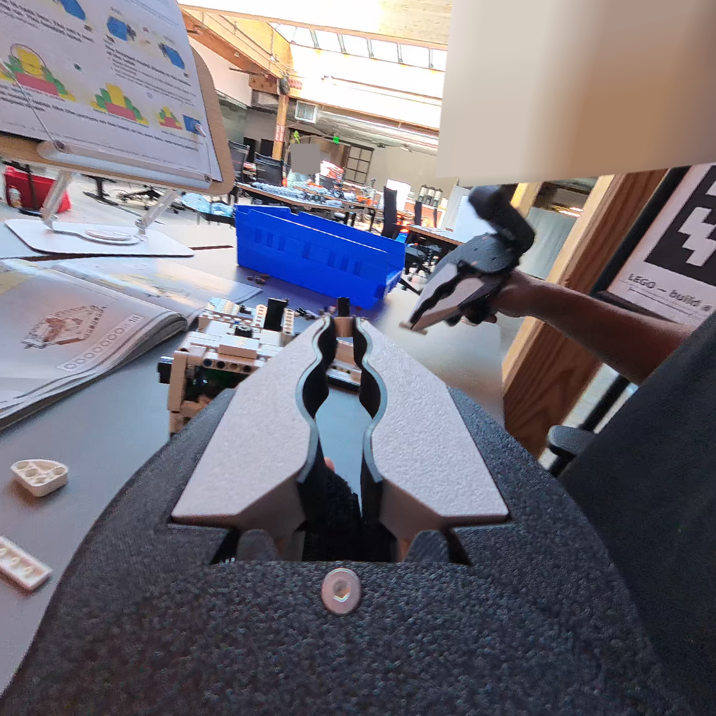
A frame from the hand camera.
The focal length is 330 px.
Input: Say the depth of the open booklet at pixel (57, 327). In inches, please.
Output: Looks like 10.8 in.
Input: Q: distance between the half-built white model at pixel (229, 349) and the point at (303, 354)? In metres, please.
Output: 0.118 m
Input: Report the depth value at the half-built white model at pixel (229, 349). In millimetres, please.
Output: Estimated at 210 mm.
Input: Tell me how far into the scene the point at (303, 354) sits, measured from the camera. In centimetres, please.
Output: Depth: 11.0 cm.
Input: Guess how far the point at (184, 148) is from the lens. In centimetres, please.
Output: That's 51.3 cm.
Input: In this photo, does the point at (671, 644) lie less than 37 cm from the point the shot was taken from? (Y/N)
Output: Y
